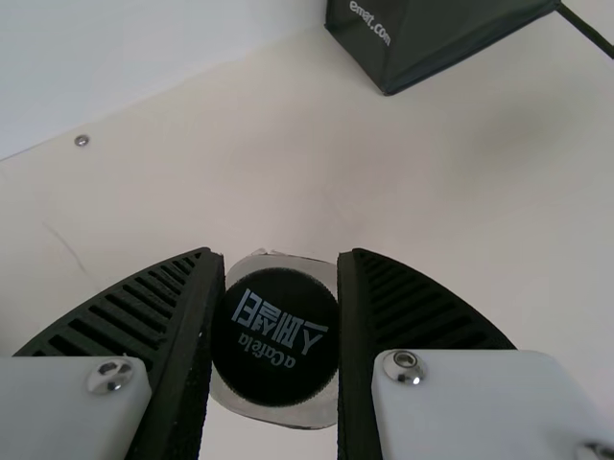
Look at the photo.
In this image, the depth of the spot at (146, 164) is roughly 39.0cm.
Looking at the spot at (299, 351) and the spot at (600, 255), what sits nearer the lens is the spot at (299, 351).
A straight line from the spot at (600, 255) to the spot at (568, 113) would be 17.2cm long.
